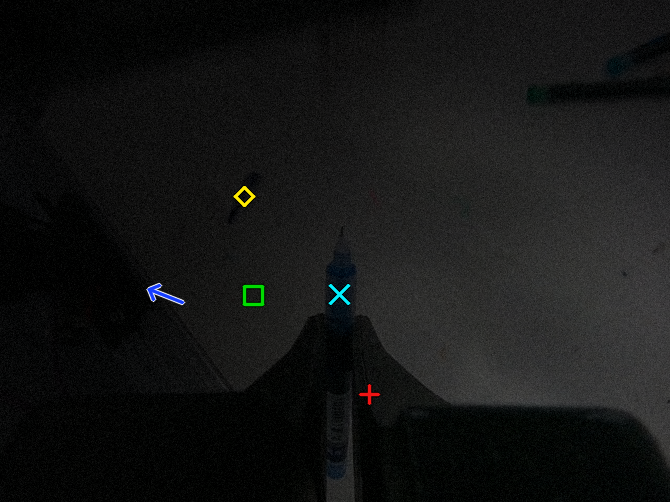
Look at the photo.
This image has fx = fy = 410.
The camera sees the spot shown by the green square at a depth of 34.1 centimetres.
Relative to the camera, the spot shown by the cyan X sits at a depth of 12.0 centimetres.
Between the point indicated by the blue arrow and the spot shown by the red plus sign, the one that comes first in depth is the spot shown by the red plus sign.
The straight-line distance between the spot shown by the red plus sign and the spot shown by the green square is 27.4 centimetres.
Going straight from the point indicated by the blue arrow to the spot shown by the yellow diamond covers 14.5 centimetres.
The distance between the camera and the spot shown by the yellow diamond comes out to 35.4 centimetres.
